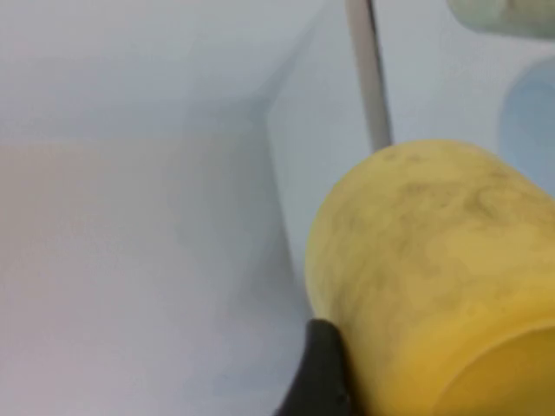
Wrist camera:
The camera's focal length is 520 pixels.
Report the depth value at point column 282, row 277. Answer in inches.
49.1
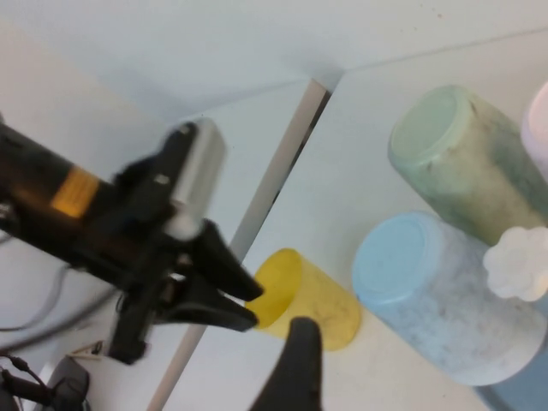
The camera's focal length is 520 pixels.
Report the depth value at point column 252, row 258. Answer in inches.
27.4
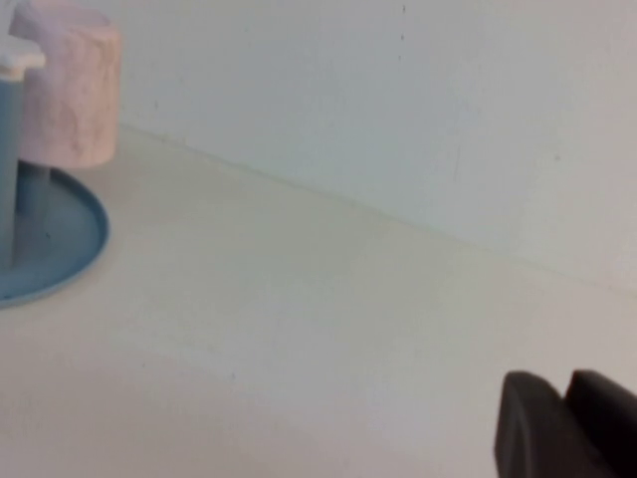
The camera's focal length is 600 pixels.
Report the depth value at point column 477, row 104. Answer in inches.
23.1
